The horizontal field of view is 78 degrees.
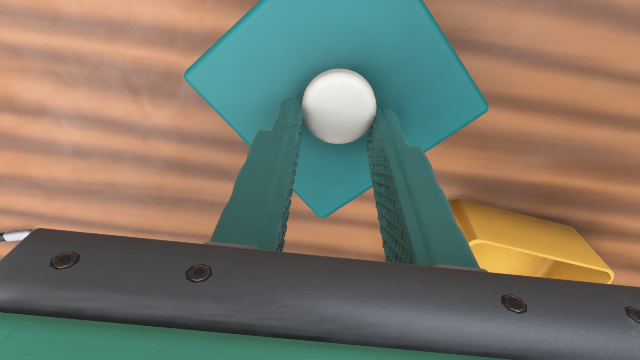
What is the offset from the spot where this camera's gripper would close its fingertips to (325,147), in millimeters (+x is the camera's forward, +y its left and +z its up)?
(22, 5, -10)

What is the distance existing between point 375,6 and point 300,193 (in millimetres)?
113

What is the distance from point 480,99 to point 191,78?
154 millimetres

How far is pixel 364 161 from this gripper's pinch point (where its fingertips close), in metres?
0.036

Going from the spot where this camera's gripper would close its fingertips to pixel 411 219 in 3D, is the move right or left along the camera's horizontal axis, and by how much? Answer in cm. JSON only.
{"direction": "right", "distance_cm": 1.8}

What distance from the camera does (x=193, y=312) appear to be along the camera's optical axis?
0.213ft

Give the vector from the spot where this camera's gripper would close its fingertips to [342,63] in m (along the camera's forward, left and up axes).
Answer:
(-0.001, -0.003, 0.032)

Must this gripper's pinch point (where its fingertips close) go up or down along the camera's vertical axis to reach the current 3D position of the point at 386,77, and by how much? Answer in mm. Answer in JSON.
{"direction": "up", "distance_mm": 25}

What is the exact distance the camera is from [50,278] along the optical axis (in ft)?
0.222

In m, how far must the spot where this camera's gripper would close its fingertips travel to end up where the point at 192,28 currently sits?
0.142

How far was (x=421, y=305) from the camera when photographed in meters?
0.071

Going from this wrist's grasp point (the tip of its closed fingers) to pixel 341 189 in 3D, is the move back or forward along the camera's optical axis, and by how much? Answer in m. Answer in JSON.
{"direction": "forward", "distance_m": 0.036}

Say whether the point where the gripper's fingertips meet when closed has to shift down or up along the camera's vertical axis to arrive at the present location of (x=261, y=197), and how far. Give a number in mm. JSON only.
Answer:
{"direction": "down", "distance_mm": 33}

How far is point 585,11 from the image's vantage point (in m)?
0.265

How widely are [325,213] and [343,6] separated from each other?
0.395 feet

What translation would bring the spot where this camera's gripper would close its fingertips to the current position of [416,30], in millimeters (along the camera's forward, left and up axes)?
(-10, -39, 45)

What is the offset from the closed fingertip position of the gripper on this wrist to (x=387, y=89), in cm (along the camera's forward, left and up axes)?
(0.5, -2.8, 2.0)

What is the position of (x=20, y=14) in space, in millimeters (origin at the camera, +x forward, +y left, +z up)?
(274, 206, 114)

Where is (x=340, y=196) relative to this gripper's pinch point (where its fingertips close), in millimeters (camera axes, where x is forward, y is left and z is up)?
(38, -4, -38)

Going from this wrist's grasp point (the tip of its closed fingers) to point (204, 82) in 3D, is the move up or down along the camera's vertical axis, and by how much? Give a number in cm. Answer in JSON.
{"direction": "up", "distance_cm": 2.3}
